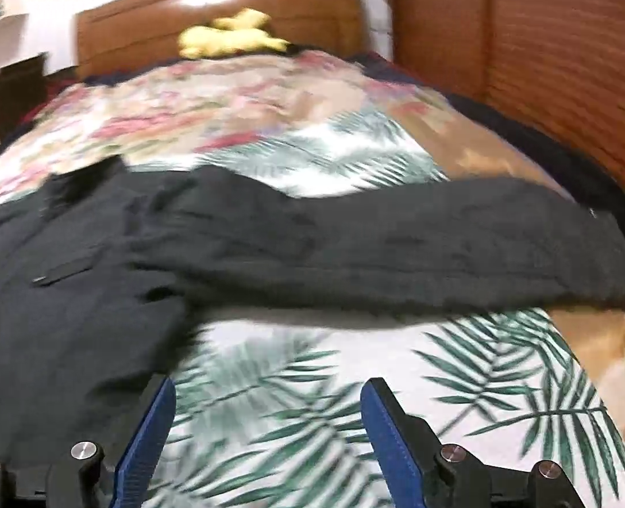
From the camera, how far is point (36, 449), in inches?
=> Maybe 5.1 in.
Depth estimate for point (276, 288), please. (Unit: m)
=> It's 0.223 m away.
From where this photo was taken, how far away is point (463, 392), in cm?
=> It's roughly 16.4 cm from the lens.
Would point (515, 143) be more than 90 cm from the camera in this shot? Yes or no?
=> No
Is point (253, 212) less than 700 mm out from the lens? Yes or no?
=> Yes
